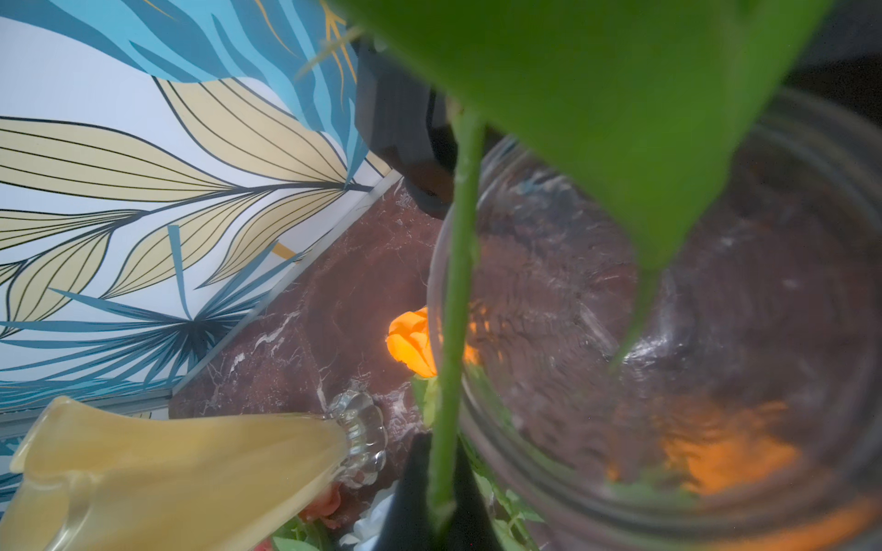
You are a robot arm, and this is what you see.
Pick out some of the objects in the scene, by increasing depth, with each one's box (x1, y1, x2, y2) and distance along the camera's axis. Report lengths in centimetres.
yellow glass vase: [0, 392, 386, 551]; 14.4 cm
white flower: [339, 481, 397, 551]; 25.5 cm
orange flower: [386, 307, 478, 378]; 25.9 cm
red flower: [299, 483, 341, 529]; 32.7 cm

